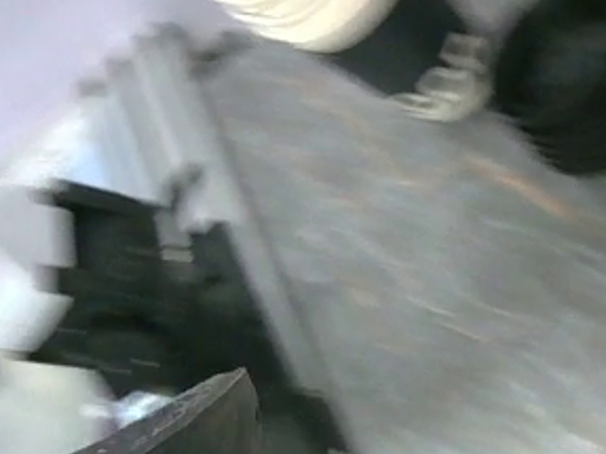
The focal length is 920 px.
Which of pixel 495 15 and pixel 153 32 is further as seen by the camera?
pixel 153 32

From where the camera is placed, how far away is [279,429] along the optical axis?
0.520 m

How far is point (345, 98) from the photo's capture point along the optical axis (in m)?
0.616

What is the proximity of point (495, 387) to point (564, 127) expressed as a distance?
138 millimetres

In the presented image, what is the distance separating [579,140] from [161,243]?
0.217 m

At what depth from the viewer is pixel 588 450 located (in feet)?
1.363

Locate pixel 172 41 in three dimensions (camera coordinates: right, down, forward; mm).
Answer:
(-95, -143, 761)

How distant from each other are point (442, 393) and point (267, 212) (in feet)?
0.630

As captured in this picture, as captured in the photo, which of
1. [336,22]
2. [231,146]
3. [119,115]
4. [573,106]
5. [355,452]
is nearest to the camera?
[573,106]

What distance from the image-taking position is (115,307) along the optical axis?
0.455 meters

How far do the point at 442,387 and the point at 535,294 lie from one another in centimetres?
7.0

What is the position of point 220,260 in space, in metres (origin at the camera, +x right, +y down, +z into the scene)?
(-0.049, 0.022, 0.612)

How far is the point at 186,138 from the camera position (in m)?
0.692

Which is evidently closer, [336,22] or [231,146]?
[336,22]

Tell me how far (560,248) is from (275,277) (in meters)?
0.192

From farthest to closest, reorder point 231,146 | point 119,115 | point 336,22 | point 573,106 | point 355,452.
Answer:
point 119,115 → point 231,146 → point 355,452 → point 336,22 → point 573,106

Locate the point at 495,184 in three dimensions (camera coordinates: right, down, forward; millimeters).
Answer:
(110, -25, 514)

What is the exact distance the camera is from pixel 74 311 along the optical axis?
451 mm

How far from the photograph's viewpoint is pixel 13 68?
76.8 cm

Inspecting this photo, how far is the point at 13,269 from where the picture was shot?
434 millimetres

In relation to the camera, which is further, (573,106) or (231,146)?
(231,146)

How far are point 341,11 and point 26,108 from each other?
16.24 inches

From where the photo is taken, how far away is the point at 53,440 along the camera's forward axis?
640 mm
